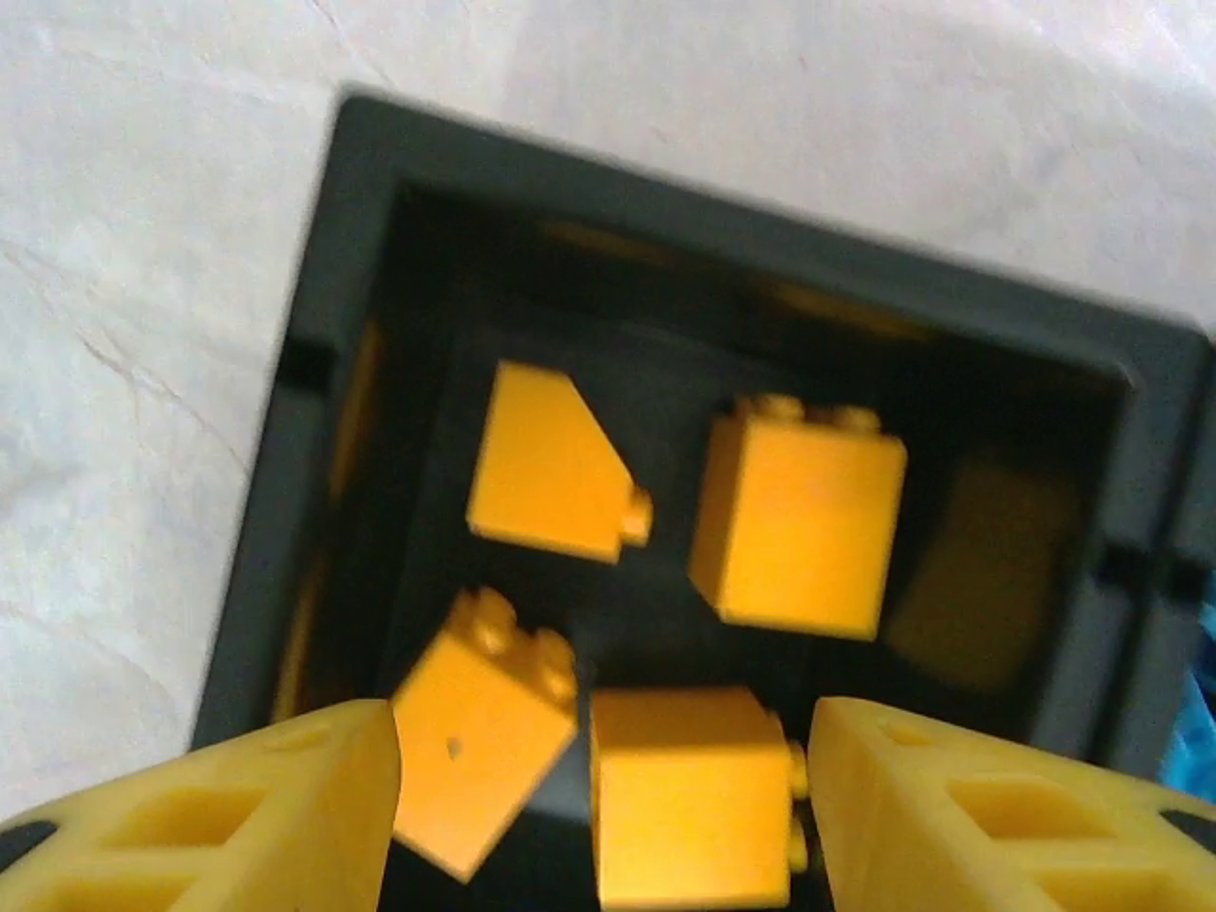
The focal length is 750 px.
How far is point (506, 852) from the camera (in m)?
0.178
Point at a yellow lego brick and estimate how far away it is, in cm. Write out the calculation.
Pixel: (555, 489)
Endpoints: (480, 445), (629, 476)
Size in the image = √((629 - 480)² + (476 - 445)²) = 152 px
Physical size ≈ 2.9 cm
Depth = focal length × physical size / size in the image = 750 × 2.9 / 152 = 14.3 cm
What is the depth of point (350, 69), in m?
0.165
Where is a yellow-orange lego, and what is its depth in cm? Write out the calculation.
Pixel: (483, 707)
Endpoints: (399, 836), (541, 629)
Size in the image = √((541 - 399)² + (836 - 629)²) = 251 px
Physical size ≈ 5.0 cm
Depth = focal length × physical size / size in the image = 750 × 5.0 / 251 = 14.9 cm
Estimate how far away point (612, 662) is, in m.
0.176
